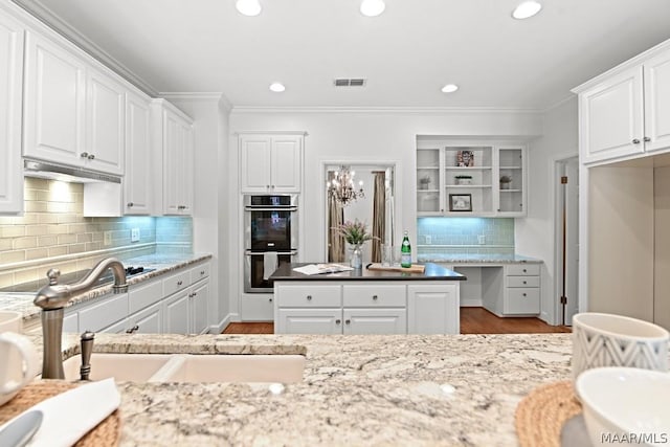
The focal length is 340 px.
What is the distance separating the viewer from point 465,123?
442cm

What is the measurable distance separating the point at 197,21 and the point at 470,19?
1.94m

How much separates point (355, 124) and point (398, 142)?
600 mm

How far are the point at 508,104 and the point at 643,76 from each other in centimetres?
199

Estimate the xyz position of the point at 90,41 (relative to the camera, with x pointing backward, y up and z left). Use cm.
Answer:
(-272, 144, 193)

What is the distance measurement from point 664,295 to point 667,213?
2.14 feet

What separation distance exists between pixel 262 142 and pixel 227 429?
405cm

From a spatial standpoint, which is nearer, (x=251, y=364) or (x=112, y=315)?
(x=251, y=364)

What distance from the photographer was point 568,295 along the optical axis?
4164mm

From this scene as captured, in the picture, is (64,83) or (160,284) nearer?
(64,83)

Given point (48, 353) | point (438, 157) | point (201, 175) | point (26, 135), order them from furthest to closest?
point (438, 157) → point (201, 175) → point (26, 135) → point (48, 353)

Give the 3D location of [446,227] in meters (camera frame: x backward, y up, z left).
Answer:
(-4.95, -0.06, -1.60)

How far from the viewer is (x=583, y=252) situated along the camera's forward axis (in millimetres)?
2783

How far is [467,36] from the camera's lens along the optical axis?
266 cm

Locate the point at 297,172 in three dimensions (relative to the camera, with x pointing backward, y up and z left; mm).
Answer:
(-4312, 642, 465)

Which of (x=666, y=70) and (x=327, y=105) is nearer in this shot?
(x=666, y=70)

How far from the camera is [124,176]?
2.76 metres

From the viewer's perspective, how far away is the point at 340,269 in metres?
2.99

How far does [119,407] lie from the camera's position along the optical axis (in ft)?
2.09

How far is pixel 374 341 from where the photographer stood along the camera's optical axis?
102cm

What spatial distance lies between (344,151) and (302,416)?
13.1 feet

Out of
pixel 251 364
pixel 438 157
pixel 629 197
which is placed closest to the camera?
pixel 251 364

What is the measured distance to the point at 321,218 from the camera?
14.4ft
